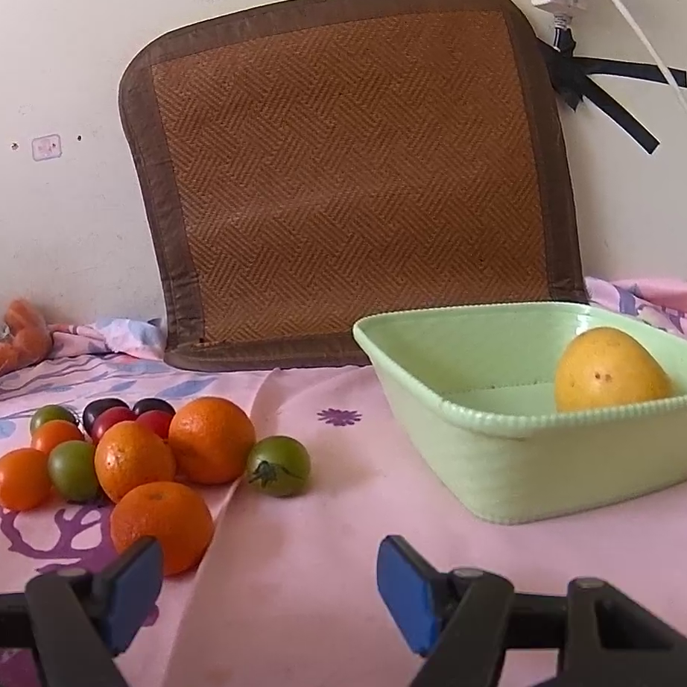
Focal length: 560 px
I'm about to grab the green tomato. How wide is it?
[a] 3 cm
[b] 1 cm
Answer:
a
What's the depth of the yellow fruit in this frame?
[a] 21 cm
[b] 11 cm
[c] 73 cm
[d] 39 cm
Answer:
a
Say the depth of the green tomato.
[a] 23 cm
[b] 48 cm
Answer:
a
